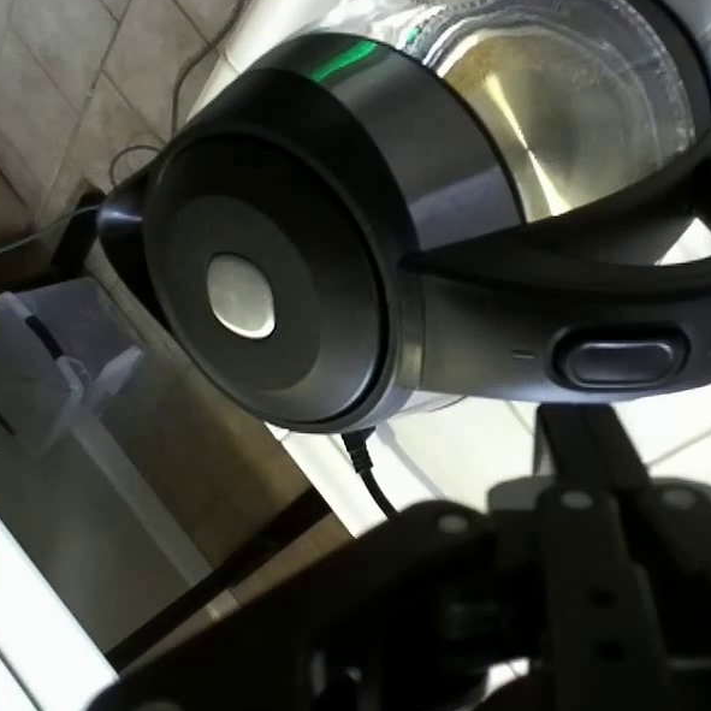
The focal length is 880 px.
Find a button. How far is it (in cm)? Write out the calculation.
Pixel: (602, 360)
Endpoints: (557, 361), (683, 361)
Size in pixels = 683 - 557 = 126 px
Real size ≈ 3.5 cm
Distance from the camera = focal length · real size / size in pixels = 880 · 3.5 / 126 = 24.4 cm
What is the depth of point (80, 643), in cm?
162.2
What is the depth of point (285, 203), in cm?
24.6
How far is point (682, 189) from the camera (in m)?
0.335
